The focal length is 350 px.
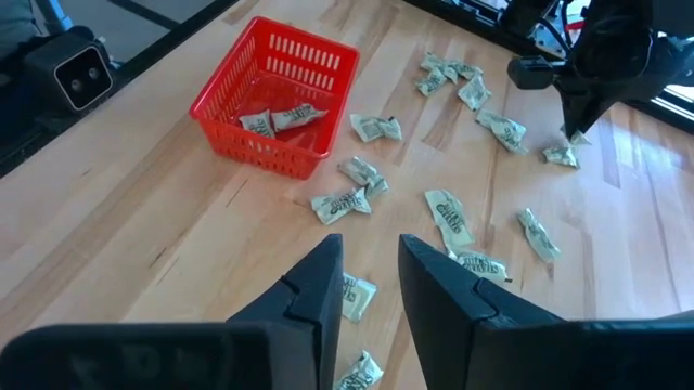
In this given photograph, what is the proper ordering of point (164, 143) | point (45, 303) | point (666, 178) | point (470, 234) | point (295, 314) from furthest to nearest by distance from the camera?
point (666, 178)
point (470, 234)
point (164, 143)
point (45, 303)
point (295, 314)

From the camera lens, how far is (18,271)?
233mm

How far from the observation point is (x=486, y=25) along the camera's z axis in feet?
1.77

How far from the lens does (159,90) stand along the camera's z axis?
0.34 meters

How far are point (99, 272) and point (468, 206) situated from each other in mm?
320

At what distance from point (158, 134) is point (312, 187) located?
146mm

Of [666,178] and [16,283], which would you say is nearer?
[16,283]

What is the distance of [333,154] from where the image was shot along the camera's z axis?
13.82 inches

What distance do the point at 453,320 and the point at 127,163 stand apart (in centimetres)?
30.6

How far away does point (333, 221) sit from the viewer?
0.31 metres

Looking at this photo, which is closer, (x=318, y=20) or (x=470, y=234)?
(x=470, y=234)

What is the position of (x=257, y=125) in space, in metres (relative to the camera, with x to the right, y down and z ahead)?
(-0.082, -0.065, 0.334)

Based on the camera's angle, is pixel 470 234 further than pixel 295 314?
Yes

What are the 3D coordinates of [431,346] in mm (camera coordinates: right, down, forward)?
(20, 35, 81)

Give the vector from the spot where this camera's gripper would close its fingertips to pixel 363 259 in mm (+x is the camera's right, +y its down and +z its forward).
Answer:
(6, 37, 188)

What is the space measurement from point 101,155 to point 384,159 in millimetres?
253

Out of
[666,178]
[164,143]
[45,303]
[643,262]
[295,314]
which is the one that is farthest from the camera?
[666,178]

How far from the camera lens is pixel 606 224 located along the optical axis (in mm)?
389

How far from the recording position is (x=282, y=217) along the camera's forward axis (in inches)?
11.86

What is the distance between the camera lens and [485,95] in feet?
1.52

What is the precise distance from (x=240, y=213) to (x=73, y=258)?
0.12 metres

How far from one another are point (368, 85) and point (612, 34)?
0.809 feet

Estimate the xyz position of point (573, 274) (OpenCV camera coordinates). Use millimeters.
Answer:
(223, 79, 341)

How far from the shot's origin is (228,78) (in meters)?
0.31

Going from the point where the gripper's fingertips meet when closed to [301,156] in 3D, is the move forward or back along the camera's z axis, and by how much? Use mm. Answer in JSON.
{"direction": "forward", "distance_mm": 170}

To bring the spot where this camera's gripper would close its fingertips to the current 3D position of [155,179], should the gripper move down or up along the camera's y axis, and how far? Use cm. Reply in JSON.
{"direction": "up", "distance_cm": 3.0}

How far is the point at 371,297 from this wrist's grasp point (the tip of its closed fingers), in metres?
0.18
